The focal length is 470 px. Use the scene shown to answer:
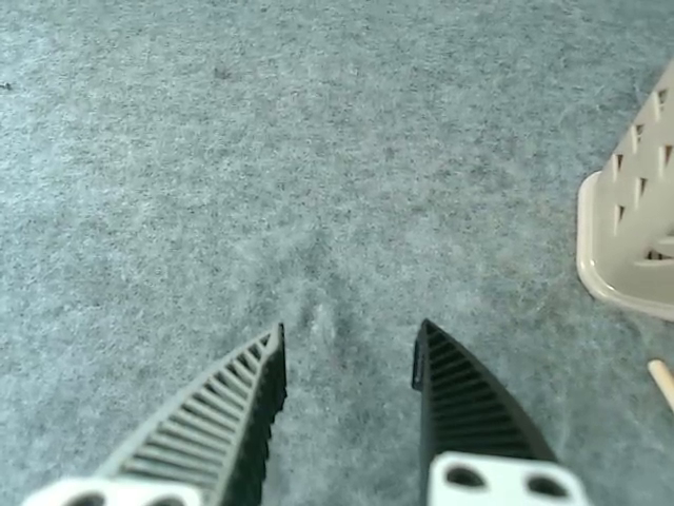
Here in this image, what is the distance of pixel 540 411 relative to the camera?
17.1 centimetres

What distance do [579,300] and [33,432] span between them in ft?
0.711

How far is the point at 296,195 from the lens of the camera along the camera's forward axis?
0.227 m

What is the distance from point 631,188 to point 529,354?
0.071m

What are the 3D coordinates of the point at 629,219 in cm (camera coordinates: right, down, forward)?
(10.5, -1.3, 17.1)

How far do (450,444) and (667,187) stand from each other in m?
0.120

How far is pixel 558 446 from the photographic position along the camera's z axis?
0.165 meters

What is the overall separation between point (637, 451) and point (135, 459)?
0.163 meters

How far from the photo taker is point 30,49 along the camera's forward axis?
0.971 ft

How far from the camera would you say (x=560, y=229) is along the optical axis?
210 mm

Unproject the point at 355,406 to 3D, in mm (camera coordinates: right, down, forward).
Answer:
(7, 56, 175)

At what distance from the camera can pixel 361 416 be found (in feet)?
0.569

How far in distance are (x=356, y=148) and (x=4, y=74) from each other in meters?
0.220

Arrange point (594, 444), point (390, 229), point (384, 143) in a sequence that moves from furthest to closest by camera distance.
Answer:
point (384, 143) → point (390, 229) → point (594, 444)

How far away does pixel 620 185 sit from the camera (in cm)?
18.4

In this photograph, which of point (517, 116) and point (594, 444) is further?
point (517, 116)

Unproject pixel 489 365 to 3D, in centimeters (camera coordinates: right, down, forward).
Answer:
(5.8, 4.2, 18.1)

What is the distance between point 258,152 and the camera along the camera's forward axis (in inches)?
9.55

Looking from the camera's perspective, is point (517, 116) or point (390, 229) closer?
point (390, 229)

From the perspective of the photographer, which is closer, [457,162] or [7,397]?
[7,397]

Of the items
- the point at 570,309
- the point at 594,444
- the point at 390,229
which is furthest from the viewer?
the point at 390,229

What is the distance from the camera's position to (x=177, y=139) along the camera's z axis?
0.819 ft

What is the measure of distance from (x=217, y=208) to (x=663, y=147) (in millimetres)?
178
